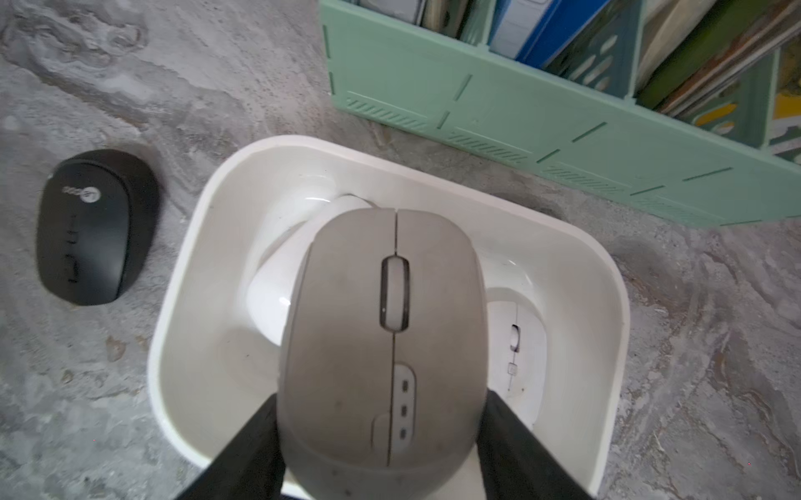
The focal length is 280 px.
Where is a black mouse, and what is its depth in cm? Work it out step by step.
Position in the image: (98, 209)
Endpoints: (75, 304), (113, 150)
Apparent size = sqrt((113 - 75)^2 + (304 - 150)^2) = 159 px
True size ≈ 9.9 cm
Distance from the camera = focal length * true size / apparent size = 280 * 9.9 / 159 = 17.4 cm
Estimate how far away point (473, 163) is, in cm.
23.2
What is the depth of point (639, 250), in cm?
23.9
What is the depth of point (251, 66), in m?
0.222
